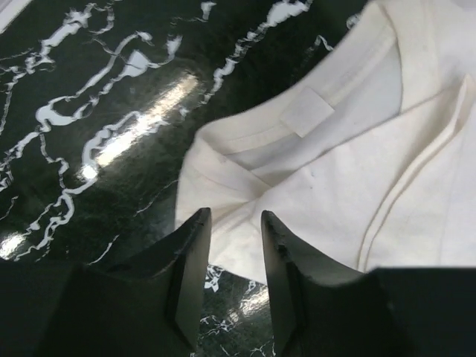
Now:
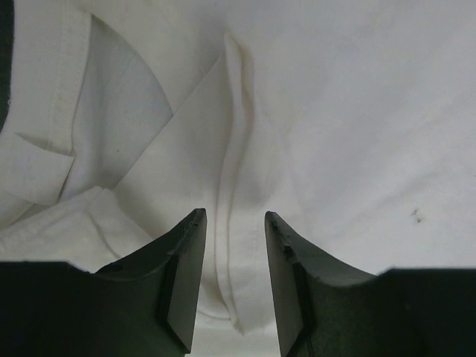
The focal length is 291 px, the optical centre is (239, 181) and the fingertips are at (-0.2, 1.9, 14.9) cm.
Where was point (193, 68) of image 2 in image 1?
[429, 90]
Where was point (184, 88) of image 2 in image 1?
[417, 100]
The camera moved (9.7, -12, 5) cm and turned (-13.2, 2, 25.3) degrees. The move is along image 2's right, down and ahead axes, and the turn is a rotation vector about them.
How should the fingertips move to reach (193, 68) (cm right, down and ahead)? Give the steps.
Match in image 1: (429, 90)
Lens distortion: small
Without the rotation = (429, 90) rotated by (13.2, -2, -25.3) degrees = (362, -69)
Parallax in x = 362 - 193 = 169 px
Pixels from centre = 362 - 239 = 123 px
Depth = (focal length * move right - pixels from centre * move ahead) / parallax = (291 * 9.7 - 123 * 5) / 169 = (2822.7 - 615) / 169 = 2207.7 / 169 = 13.1 cm
Right of the camera = (x - centre x) * depth / focal length = (193 - 239) * 13.1 / 291 = -2.1 cm
Down from the camera = (y - centre y) * depth / focal length = (68 - 181) * 13.1 / 291 = -5.1 cm
From the fingertips = (right, down, depth) - fingertips = (-2.1, -5.1, 13.1) - (-0.2, 1.9, 14.9) = (-1.9, -7.0, -1.8) cm
Between the fingers? no
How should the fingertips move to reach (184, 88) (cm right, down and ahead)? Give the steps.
Match in image 1: (417, 100)
Lens distortion: small
Without the rotation = (417, 100) rotated by (13.2, -2, -25.3) degrees = (353, -52)
Parallax in x = 353 - 184 = 169 px
Pixels from centre = 353 - 239 = 114 px
Depth = (focal length * move right - pixels from centre * move ahead) / parallax = (291 * 9.7 - 114 * 5) / 169 = (2822.7 - 570) / 169 = 2252.7 / 169 = 13.3 cm
Right of the camera = (x - centre x) * depth / focal length = (184 - 239) * 13.3 / 291 = -2.5 cm
Down from the camera = (y - centre y) * depth / focal length = (88 - 181) * 13.3 / 291 = -4.3 cm
From the fingertips = (right, down, depth) - fingertips = (-2.5, -4.3, 13.3) - (-0.2, 1.9, 14.9) = (-2.3, -6.2, -1.6) cm
Between the fingers? no
